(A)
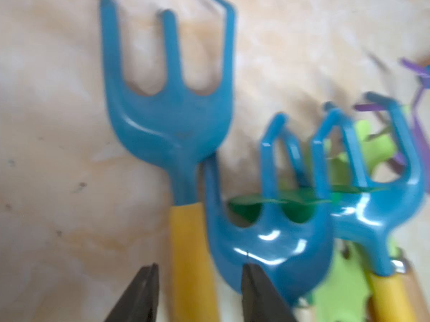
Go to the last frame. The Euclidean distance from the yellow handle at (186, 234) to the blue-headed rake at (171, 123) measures 5.3 centimeters.
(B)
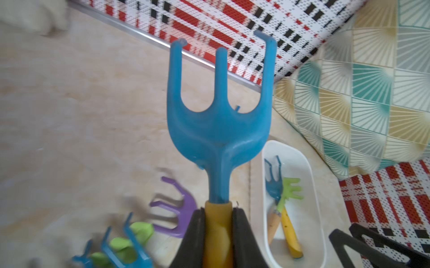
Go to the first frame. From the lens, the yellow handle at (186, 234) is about 12.0 centimeters away.
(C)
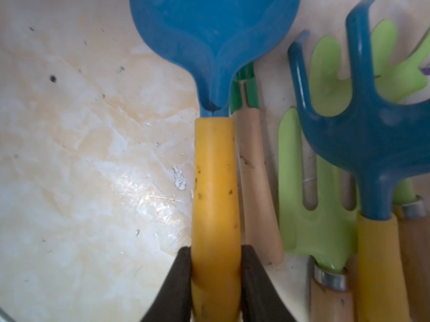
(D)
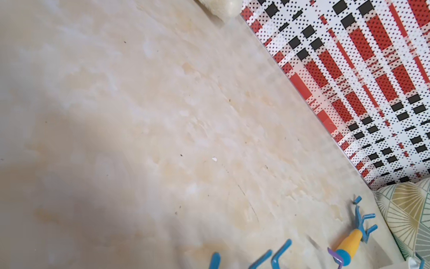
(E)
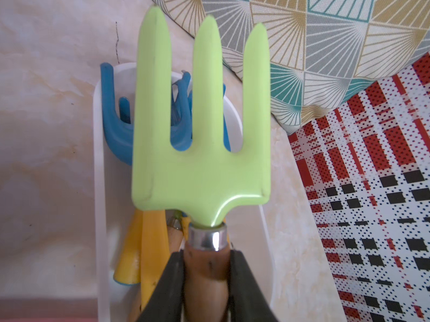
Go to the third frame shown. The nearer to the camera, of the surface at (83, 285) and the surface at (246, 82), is the surface at (246, 82).
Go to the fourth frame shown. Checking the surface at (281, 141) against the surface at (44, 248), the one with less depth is the surface at (44, 248).
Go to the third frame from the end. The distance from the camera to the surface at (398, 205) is 11.3 centimeters.
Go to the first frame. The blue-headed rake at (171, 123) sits 12.2 centimeters from the camera.
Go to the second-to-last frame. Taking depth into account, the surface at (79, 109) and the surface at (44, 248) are 10.0 centimeters apart.
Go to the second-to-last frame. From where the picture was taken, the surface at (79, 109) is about 21.1 centimeters away.
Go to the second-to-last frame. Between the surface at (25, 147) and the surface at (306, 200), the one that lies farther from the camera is the surface at (306, 200).
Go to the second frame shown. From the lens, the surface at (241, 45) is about 49.2 centimeters away.
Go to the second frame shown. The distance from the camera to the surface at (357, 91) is 36.6 centimeters.
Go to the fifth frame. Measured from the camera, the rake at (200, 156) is 8.1 centimeters away.
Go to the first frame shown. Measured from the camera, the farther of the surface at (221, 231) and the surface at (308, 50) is the surface at (308, 50).
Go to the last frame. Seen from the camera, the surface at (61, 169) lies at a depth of 16.0 centimeters.
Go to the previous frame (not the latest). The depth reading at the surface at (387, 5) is 49.9 centimeters.
